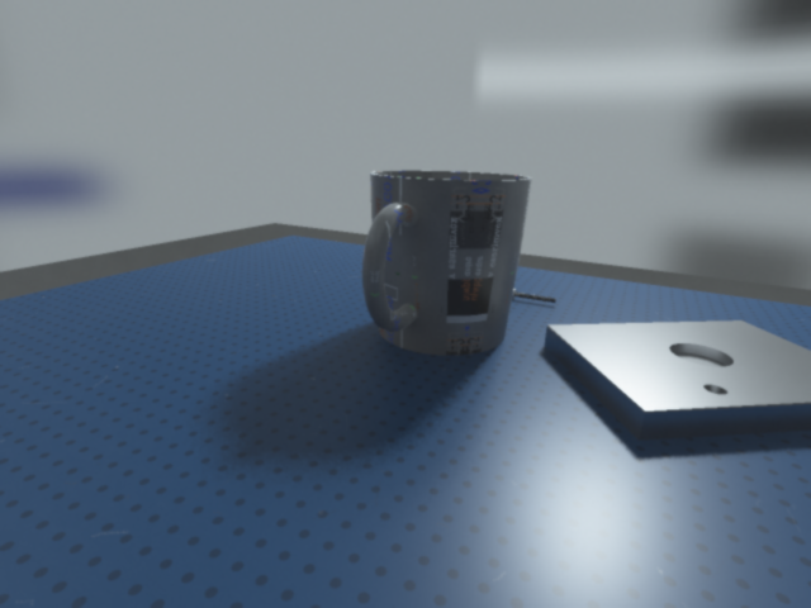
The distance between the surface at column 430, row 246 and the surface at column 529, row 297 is 5.3 inches.
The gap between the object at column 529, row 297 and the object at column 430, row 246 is 1.6 inches.
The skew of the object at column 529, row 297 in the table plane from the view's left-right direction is 27°.
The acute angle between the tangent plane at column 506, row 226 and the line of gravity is 3°.
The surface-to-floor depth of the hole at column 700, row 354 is 0.2 inches.
